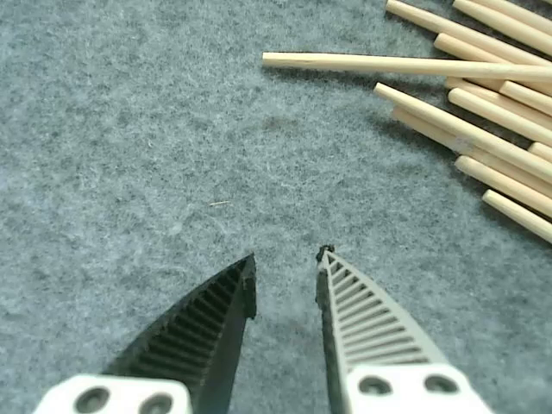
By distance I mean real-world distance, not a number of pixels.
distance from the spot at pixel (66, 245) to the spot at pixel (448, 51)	16.3 cm
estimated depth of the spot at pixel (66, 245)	14.7 cm
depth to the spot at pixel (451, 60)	15.2 cm
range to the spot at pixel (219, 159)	14.9 cm
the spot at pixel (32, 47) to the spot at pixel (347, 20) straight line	13.0 cm
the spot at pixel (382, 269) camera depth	13.9 cm
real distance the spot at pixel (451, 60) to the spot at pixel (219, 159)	9.8 cm
